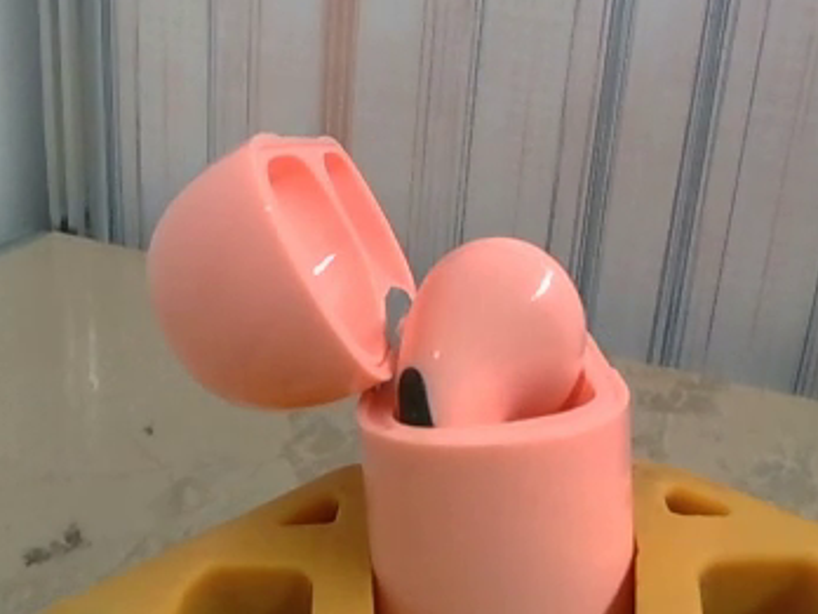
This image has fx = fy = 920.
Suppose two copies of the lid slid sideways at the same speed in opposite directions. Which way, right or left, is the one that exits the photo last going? Right
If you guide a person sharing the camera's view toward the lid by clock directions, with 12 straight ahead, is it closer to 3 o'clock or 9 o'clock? 9 o'clock
